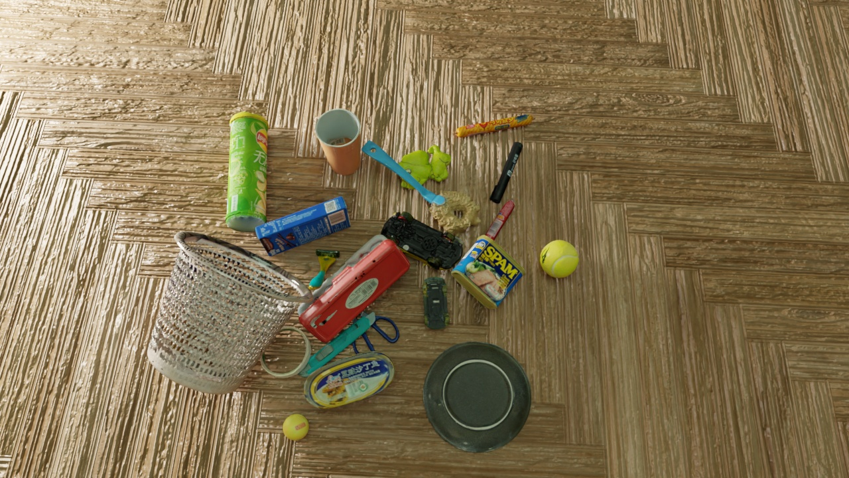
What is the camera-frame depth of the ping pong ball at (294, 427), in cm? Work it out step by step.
Edges: (295, 413), (295, 440)
Real span parallel to the image plane ≈ 4.3 cm
Apparent span = 440 - 413 = 27 px
Focal length ≈ 610 px
Depth = focal length · real span / apparent span = 610 · 4.3 / 27 = 97.1 cm
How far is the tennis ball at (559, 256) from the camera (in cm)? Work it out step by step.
Edges: (539, 258), (579, 258)
Real span parallel to the image plane ≈ 6.9 cm
Apparent span = 579 - 539 = 40 px
Depth = focal length · real span / apparent span = 610 · 6.9 / 40 = 105.2 cm
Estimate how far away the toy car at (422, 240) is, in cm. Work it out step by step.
Edges: (384, 223), (459, 260)
Real span parallel to the image plane ≈ 14.9 cm
Apparent span = √((459 - 384)² + (260 - 223)²) = 84 px
Depth = focal length · real span / apparent span = 610 · 14.9 / 84 = 108.2 cm
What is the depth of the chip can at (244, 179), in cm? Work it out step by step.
Edges: (250, 112), (244, 232)
Real span parallel to the image plane ≈ 21.9 cm
Apparent span = √((250 - 244)² + (232 - 112)²) = 120 px
Depth = focal length · real span / apparent span = 610 · 21.9 / 120 = 111.3 cm
